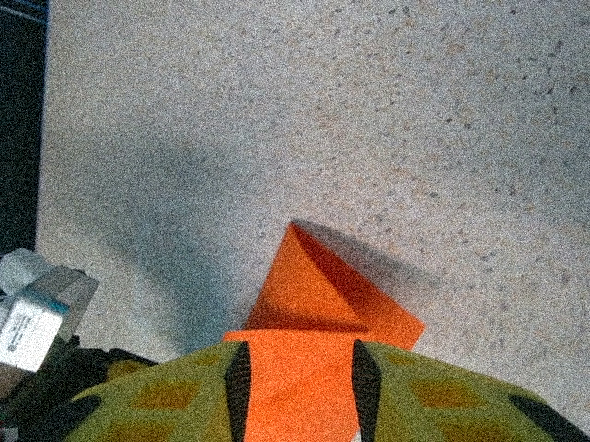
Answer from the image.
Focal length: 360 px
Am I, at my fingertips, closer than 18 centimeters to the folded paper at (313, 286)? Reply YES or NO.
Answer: YES.
